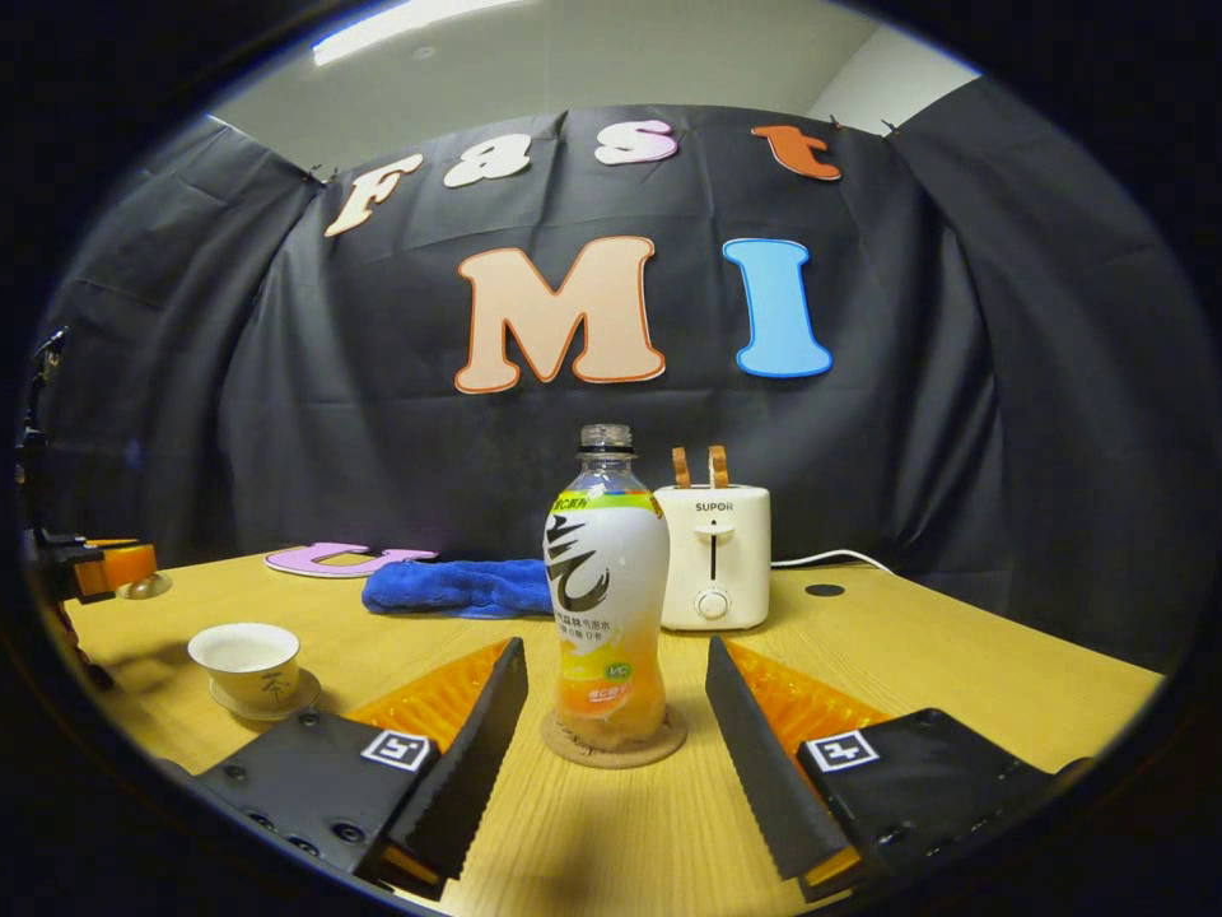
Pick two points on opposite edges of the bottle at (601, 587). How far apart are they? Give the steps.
Real size: about 5.5 cm
Edge pixels: (549, 587), (663, 587)
Size in pixels = 663 - 549 = 114 px
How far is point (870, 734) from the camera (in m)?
0.064
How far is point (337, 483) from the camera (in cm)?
83.2
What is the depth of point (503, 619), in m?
0.468
